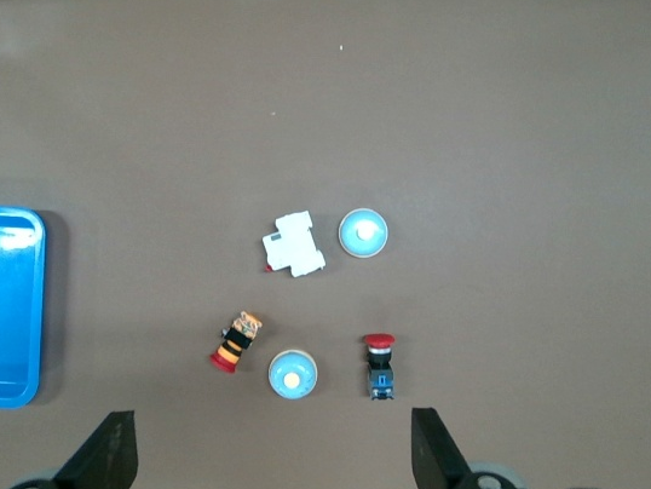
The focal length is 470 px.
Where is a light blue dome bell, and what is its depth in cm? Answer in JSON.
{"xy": [362, 228], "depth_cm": 59.3}
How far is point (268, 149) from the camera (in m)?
0.63
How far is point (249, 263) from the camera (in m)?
0.63
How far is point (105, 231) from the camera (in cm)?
63.5
